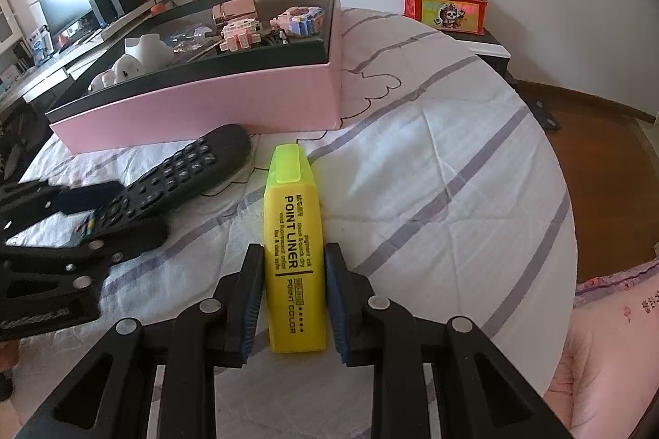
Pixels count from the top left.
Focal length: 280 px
Which of these two is further from the camera: the highlighter, the remote located at 219,153?

remote

How far off is the highlighter located at 293,223 from the remote located at 219,153? [metres] No need to be exact.

0.07

how wide the highlighter is? [metres] No need to be exact.

0.02

